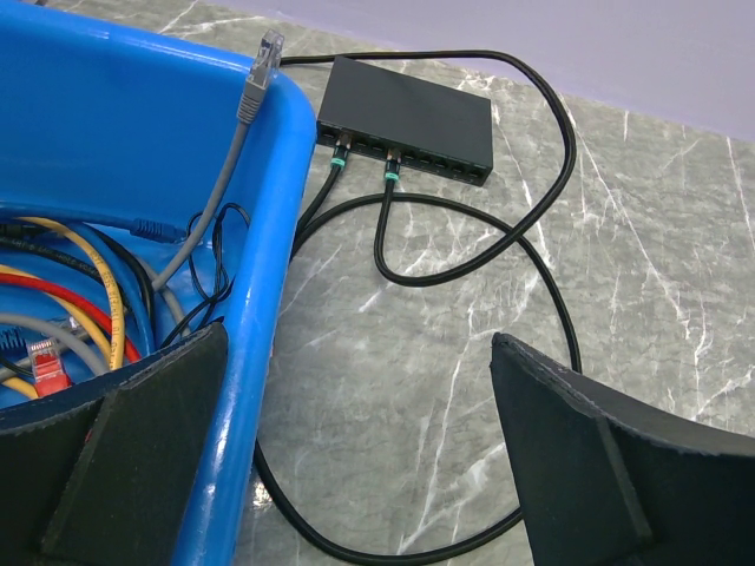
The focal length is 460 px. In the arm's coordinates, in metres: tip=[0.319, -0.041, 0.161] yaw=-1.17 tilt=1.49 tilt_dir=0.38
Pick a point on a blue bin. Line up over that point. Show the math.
Blue bin: pixel (264, 272)
Going straight down, the gripper lands at: (303, 455)
Error right in the picture ~ -0.033 m
Error up in the picture ~ 0.028 m
Picture right, in the arm's axes = (cos(yaw), sin(yaw)) = (cos(-1.17), sin(-1.17)) = (0.390, -0.921)
Picture up, in the arm's axes = (-sin(yaw), cos(yaw)) = (0.921, 0.390)
Move = error right * picture right + error up * picture up = -0.033 * (0.390, -0.921) + 0.028 * (0.921, 0.390) = (0.013, 0.041) m
New position = tip + move = (0.319, -0.041) + (0.013, 0.041) = (0.332, 0.000) m
Distance to move = sqrt(0.013**2 + 0.041**2) = 0.043 m
Lined up before moving (within 0.02 m)? 0.043 >= 0.02, so no
